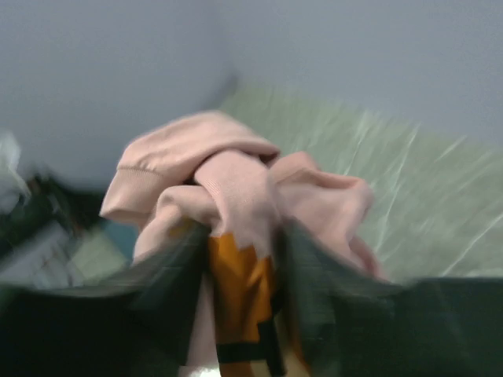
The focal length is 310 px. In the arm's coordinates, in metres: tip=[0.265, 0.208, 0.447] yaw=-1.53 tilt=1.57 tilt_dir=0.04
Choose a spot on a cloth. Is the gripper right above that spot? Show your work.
Cloth: pixel (203, 169)
Going straight down, the gripper lands at: (246, 225)
Error right in the image ≈ -0.008 m
Error up in the image ≈ 0.007 m
Image right, in the arm's axes = (cos(yaw), sin(yaw)) = (cos(-1.53), sin(-1.53)) = (0.041, -0.999)
Image up, in the arm's axes = (-sin(yaw), cos(yaw)) = (0.999, 0.041)
Move = error right · image right + error up · image up = -0.008 · (0.041, -0.999) + 0.007 · (0.999, 0.041) = (0.007, 0.008) m
Target = tip + move = (0.265, 0.208) + (0.007, 0.008) = (0.272, 0.216) m
Length of the move = √(0.007² + 0.008²) = 0.011 m
Lined up (within 0.02 m)? 0.011 < 0.02, so yes
